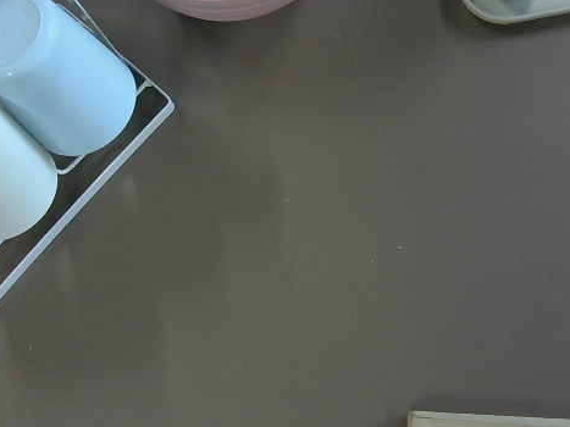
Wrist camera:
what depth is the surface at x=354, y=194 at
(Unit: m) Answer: Approximately 0.427 meters.
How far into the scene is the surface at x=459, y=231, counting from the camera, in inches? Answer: The camera is 16.6 inches from the surface at x=459, y=231.
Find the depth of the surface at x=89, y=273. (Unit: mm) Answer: It's roughly 425 millimeters from the lens.
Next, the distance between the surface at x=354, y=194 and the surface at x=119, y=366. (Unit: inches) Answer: Just about 8.5 inches.
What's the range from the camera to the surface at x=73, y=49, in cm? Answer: It's 30.0 centimeters away.
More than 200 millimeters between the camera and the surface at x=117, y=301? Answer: yes
